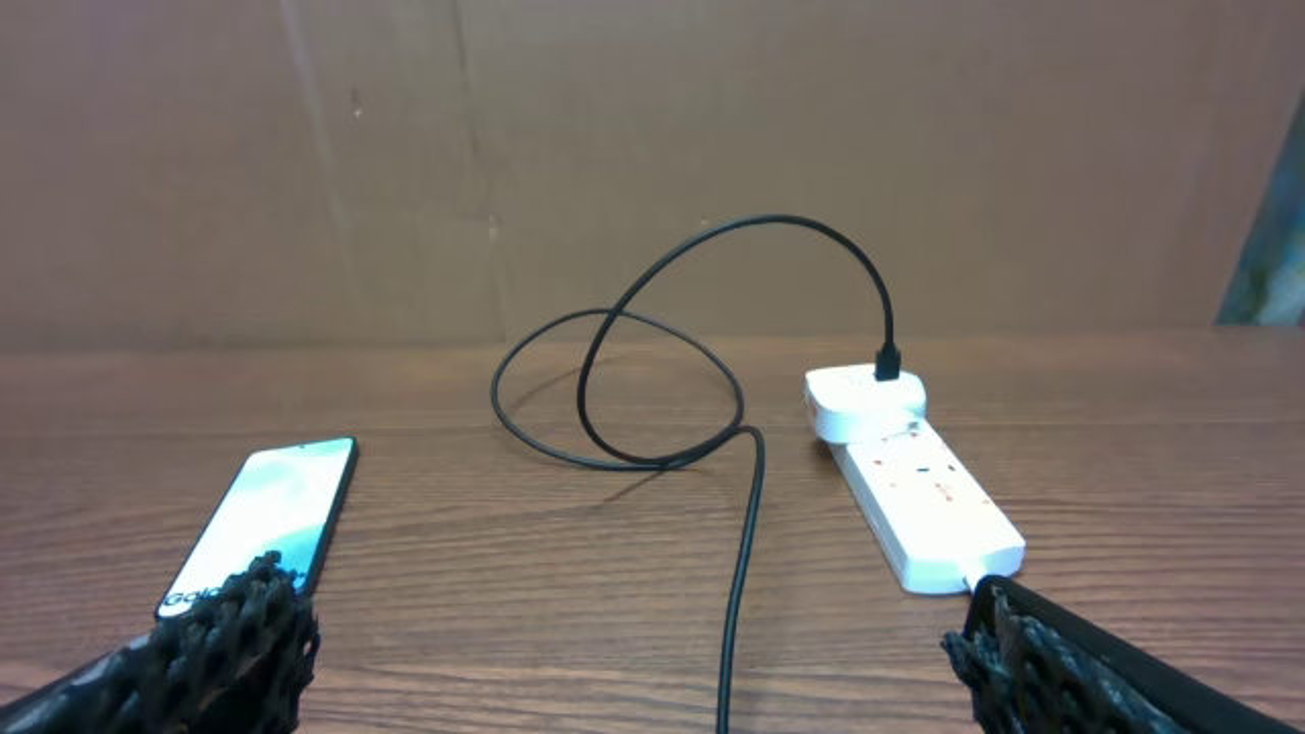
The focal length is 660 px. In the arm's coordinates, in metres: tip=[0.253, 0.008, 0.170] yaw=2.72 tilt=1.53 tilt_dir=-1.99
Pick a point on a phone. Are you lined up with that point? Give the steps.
Phone: pixel (278, 510)
Spot straight below the gripper: below the picture
Error right in the picture: about -0.237 m
Error up in the picture: about 0.251 m
Picture right, in the arm's axes = (cos(yaw), sin(yaw)) = (cos(2.72), sin(2.72)) = (-0.912, 0.409)
Picture up, in the arm's axes = (-sin(yaw), cos(yaw)) = (-0.409, -0.912)
Move = error right * picture right + error up * picture up = -0.237 * (-0.912, 0.409) + 0.251 * (-0.409, -0.912) = (0.113, -0.326) m
Target = tip + move = (0.253, 0.008) + (0.113, -0.326) = (0.366, -0.318) m
Distance to move = sqrt(0.113^2 + (-0.326)^2) = 0.345 m
Lined up (within 0.02 m)? 0.345 >= 0.02, so no
